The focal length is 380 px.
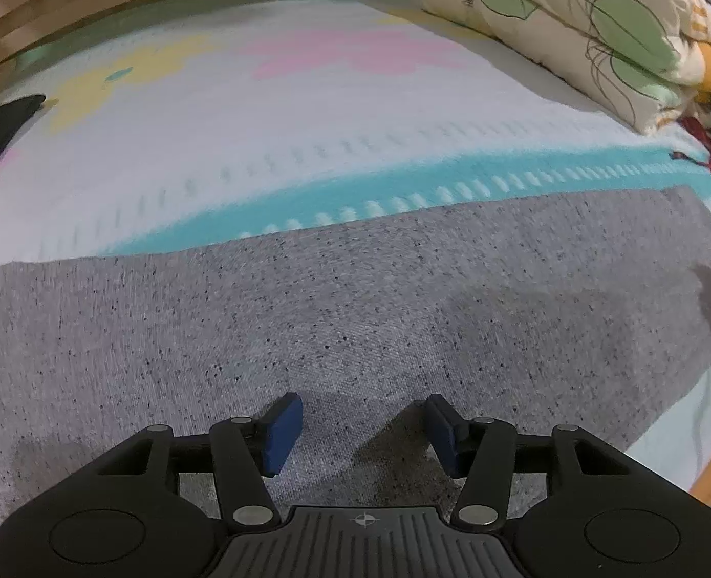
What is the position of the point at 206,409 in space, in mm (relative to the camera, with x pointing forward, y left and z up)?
(146, 62, -49)

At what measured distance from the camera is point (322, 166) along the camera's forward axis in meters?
0.280

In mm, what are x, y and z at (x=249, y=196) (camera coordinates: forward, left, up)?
(258, 74, 66)

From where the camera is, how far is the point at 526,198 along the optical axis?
0.255 meters

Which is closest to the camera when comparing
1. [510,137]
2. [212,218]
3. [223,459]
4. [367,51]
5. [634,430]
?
[223,459]

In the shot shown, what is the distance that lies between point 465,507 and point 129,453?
7.9 cm

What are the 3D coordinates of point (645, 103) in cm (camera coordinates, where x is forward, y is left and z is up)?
(36.1, -38.7, 26.3)

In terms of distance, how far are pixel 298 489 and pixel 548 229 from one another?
220mm

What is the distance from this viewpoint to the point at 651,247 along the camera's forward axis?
0.236 metres

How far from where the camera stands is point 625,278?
8.36 inches

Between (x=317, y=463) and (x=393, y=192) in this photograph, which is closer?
(x=317, y=463)

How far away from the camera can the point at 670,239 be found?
24.5cm

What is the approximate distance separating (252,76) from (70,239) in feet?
0.932

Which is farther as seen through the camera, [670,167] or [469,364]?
[670,167]

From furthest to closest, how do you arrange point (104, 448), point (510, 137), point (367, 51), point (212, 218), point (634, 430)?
point (367, 51)
point (510, 137)
point (212, 218)
point (634, 430)
point (104, 448)

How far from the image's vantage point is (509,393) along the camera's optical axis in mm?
158

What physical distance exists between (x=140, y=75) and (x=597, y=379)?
0.632 metres

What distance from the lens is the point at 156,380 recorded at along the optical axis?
15.0 cm

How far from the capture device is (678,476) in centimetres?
13.4

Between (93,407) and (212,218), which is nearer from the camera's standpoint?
(93,407)

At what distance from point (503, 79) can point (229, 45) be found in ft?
1.335

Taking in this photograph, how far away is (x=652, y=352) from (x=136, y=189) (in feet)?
1.257

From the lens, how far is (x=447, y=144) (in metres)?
0.309
